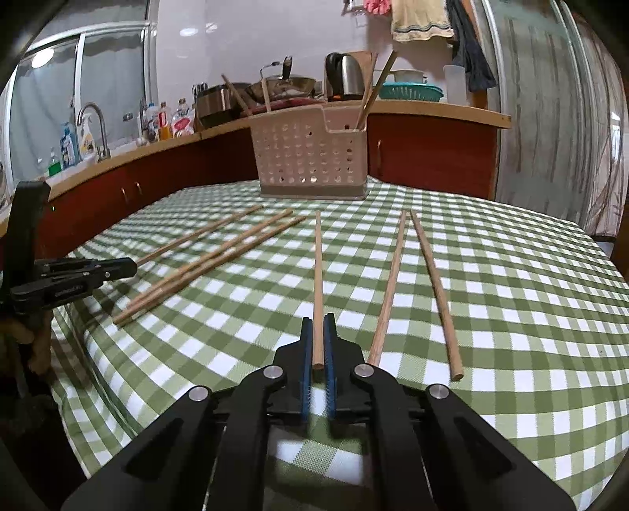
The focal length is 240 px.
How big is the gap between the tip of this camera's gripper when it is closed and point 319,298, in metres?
0.026

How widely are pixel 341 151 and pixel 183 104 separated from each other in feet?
4.219

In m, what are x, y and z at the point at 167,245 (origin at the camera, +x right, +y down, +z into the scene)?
(-0.180, -0.023, 0.252)

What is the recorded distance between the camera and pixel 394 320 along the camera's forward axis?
141 mm

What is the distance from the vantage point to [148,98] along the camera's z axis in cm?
100.3

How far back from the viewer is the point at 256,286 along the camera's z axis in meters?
0.185

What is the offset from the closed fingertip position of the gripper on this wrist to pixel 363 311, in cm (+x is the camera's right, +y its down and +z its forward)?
(2.9, -0.6, 2.3)

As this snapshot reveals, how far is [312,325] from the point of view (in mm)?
120

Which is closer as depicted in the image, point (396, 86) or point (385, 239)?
point (385, 239)

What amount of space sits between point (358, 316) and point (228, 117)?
1.139 m

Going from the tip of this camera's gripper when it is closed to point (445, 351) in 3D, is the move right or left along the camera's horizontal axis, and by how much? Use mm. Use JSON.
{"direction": "right", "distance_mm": 71}

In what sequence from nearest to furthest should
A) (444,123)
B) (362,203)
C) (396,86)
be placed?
(362,203) → (444,123) → (396,86)

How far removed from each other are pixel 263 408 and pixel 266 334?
0.083 meters

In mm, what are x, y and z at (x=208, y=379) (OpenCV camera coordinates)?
(-60, 64, 113)

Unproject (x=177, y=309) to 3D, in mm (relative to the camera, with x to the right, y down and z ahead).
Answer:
(-110, 36, 167)

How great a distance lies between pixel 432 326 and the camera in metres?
0.133

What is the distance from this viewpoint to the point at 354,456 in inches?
2.97

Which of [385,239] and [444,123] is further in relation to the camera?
[444,123]

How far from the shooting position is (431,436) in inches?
2.01

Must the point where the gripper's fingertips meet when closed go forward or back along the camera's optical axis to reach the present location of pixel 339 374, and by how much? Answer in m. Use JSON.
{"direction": "back", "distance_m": 0.050}

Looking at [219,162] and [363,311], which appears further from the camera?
[219,162]

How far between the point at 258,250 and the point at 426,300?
162 mm

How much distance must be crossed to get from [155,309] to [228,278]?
0.072m

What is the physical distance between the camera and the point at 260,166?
0.373m

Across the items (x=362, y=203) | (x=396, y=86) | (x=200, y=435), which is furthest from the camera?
(x=396, y=86)

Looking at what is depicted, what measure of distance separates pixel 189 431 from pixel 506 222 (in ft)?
1.259

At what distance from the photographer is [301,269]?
0.661ft
